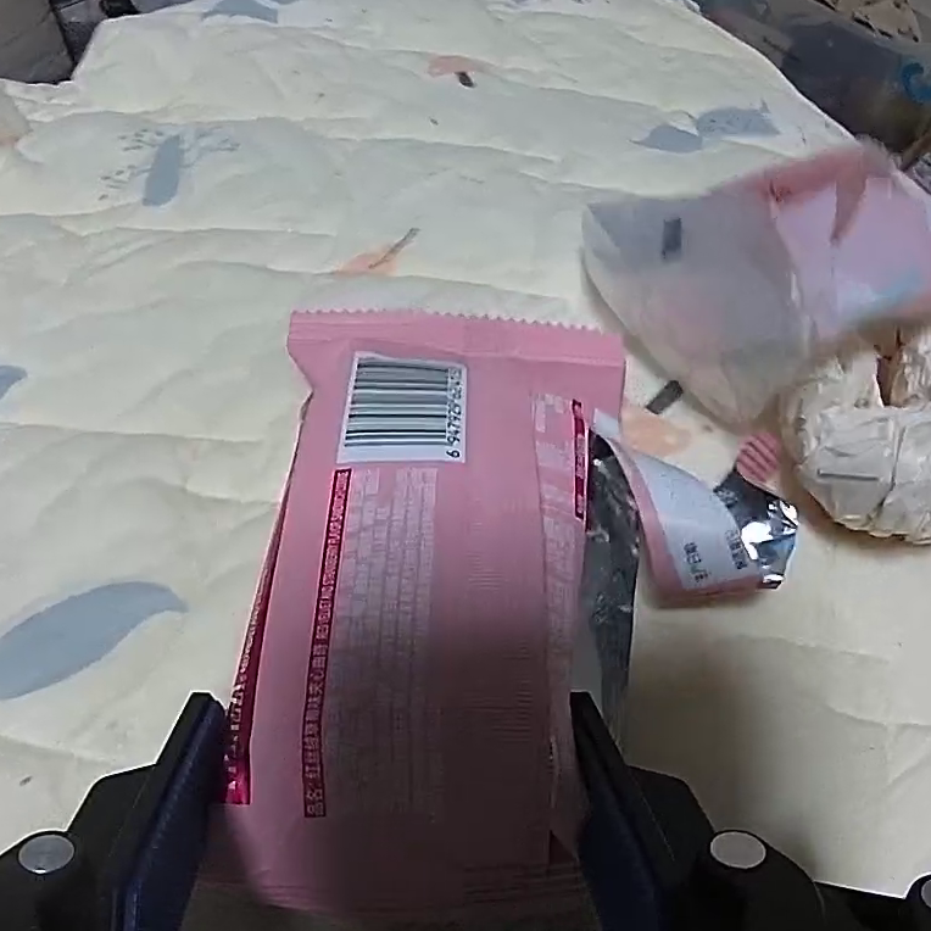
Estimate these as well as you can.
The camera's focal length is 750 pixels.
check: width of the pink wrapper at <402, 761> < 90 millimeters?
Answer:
yes
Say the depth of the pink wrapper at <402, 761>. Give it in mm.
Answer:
102 millimeters
